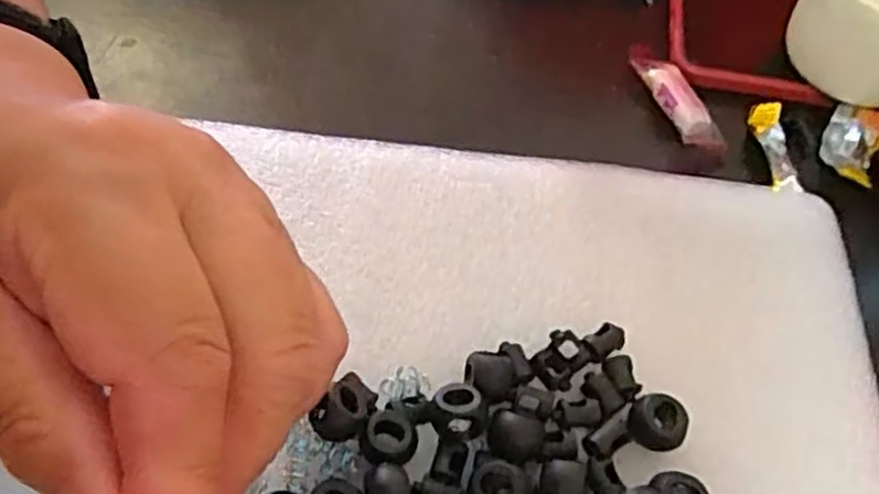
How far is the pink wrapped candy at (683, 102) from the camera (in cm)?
33.5
